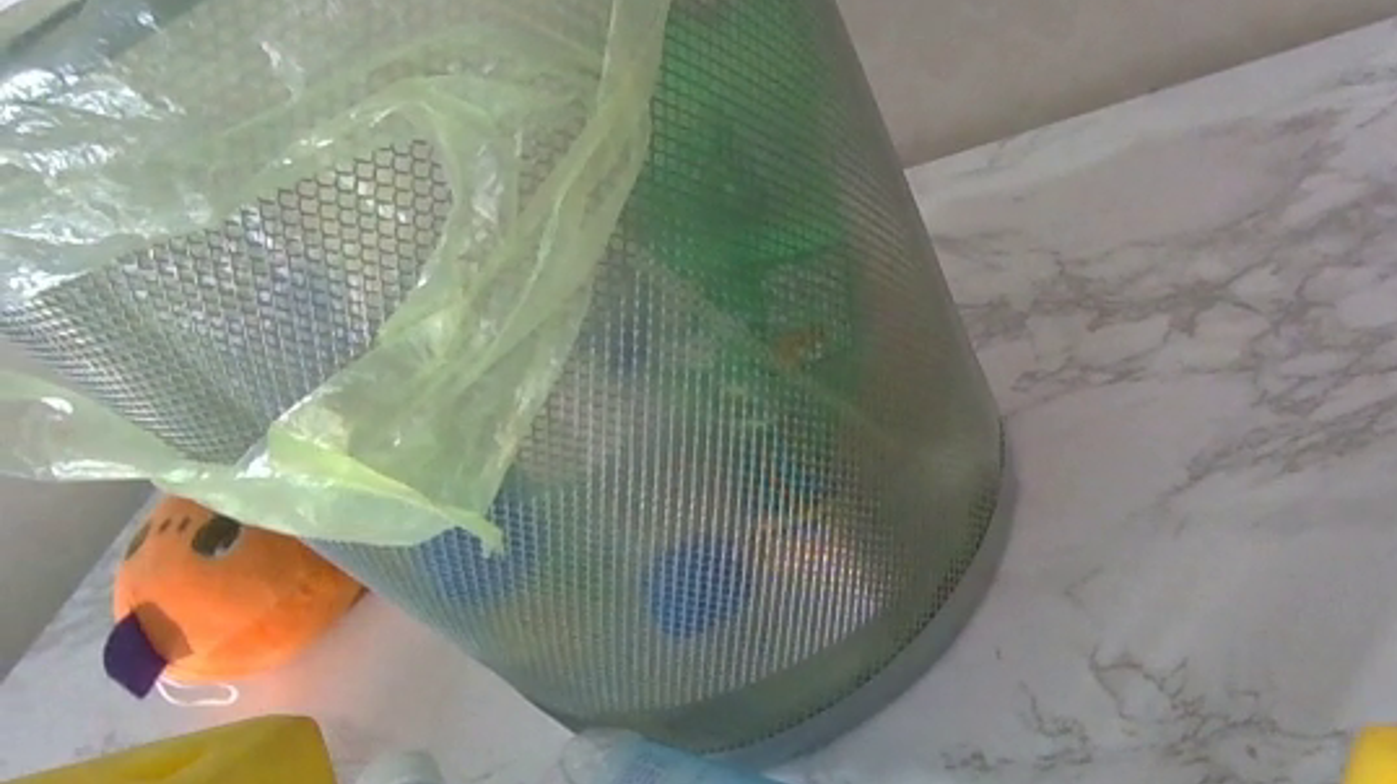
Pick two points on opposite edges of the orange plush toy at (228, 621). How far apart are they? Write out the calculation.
True size ≈ 8.7 cm
Edge pixels: (115, 581), (301, 647)
Size in pixels = √((301 − 115)² + (647 − 581)²) = 197 px
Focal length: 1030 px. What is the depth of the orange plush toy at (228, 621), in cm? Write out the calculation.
Depth = focal length × true size / size in pixels = 1030 × 8.7 / 197 = 45.5 cm
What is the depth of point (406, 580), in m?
0.27
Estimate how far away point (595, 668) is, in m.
0.30
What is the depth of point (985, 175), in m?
0.55
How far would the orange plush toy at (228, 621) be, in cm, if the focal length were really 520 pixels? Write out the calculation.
Depth = focal length × true size / size in pixels = 520 × 8.7 / 197 = 23.0 cm
